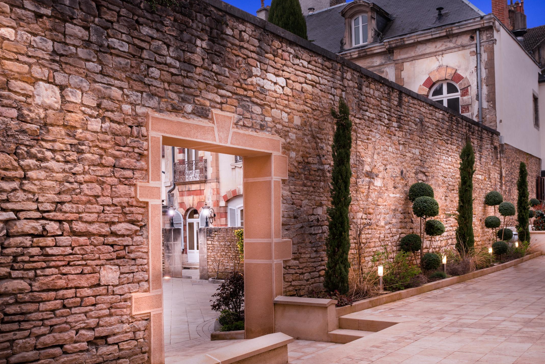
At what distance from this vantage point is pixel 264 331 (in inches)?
238

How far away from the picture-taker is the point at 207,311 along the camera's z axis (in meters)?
9.05

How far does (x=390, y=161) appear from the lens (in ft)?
28.7

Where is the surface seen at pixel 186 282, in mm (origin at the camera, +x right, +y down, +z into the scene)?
(-2427, 2861, 14517)

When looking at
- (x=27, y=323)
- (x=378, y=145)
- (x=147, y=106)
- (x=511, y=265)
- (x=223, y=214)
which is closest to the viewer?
(x=27, y=323)

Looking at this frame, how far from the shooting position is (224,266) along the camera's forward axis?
47.2 ft

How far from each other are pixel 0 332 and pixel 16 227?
0.71 metres

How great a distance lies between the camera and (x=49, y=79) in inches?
154

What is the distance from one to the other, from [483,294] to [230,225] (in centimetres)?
1046

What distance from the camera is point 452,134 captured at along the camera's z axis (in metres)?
11.3

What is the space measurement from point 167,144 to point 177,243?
11291 mm

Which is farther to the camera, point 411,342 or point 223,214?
point 223,214

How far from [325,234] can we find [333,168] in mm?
917

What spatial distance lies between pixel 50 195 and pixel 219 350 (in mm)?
1806

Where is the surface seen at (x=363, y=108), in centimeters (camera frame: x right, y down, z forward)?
(147, -117, 801)

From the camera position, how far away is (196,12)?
5153 millimetres

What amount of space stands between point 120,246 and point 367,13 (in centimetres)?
1354

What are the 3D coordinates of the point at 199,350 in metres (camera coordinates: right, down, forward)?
(-0.82, 1.92, 5.81)

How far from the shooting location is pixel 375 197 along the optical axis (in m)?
8.24

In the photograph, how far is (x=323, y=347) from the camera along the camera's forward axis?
5450 mm

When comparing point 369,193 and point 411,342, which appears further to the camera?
point 369,193

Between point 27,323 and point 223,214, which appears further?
point 223,214

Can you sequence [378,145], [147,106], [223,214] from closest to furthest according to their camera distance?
[147,106], [378,145], [223,214]
